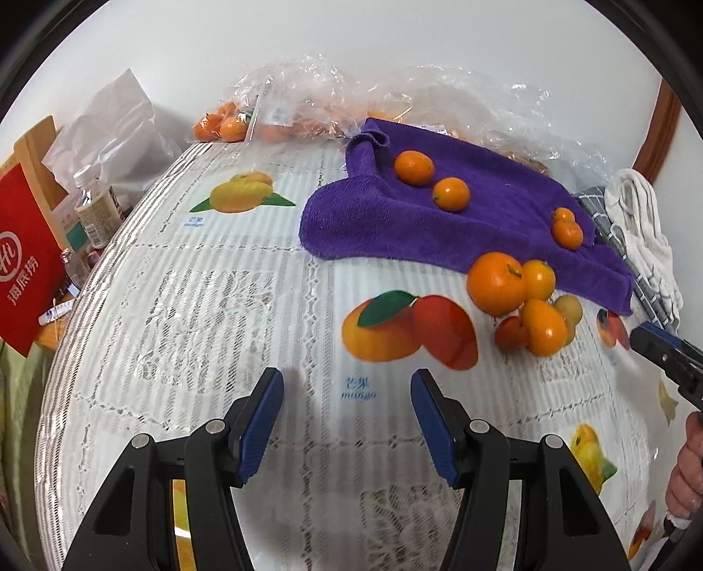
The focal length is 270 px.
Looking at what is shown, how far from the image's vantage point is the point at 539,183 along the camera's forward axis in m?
0.295

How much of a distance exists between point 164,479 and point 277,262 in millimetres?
137

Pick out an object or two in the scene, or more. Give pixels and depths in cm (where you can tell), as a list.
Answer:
- red bag (22, 263)
- purple towel (496, 211): 24.2 cm

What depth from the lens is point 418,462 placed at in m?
0.106

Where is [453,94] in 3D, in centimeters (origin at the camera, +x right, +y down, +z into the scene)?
(16.1, -31.8, 29.2)

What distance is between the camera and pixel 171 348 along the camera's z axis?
0.121 meters

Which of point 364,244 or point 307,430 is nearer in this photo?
point 307,430

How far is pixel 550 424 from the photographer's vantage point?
12.0cm

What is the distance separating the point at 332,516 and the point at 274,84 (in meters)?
0.392

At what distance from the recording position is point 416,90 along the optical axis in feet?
0.934

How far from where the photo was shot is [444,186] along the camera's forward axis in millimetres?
205

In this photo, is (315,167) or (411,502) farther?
(315,167)

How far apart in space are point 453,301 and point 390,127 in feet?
0.786

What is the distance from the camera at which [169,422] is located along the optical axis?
0.325 ft

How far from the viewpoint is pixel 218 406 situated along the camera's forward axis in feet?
0.360

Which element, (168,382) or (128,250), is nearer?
(168,382)

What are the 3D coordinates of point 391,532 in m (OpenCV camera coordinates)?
(0.019, 0.098, 0.084)

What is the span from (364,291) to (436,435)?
99 millimetres
